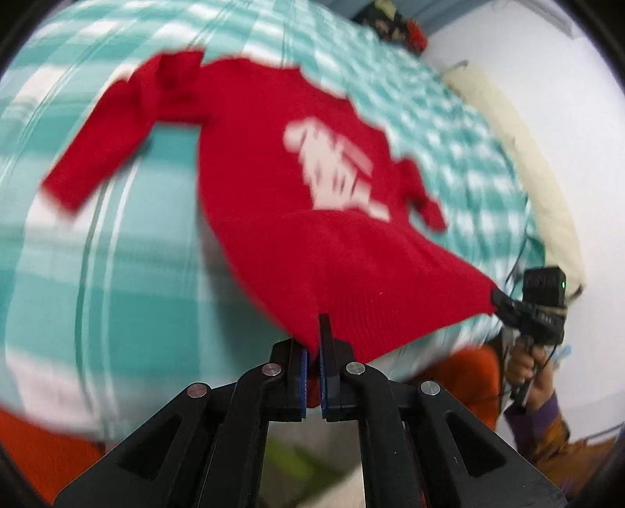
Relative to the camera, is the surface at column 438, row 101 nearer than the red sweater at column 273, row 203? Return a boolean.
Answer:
False
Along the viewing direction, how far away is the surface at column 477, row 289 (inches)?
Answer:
Approx. 9.2 inches
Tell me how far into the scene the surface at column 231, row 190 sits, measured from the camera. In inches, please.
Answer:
Approx. 8.1 inches
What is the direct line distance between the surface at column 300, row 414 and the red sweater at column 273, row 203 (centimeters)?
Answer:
Approx. 19.6 centimeters
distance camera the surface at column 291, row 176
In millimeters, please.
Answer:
Approx. 257 millimeters
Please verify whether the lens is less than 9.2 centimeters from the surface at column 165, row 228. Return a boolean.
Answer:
False
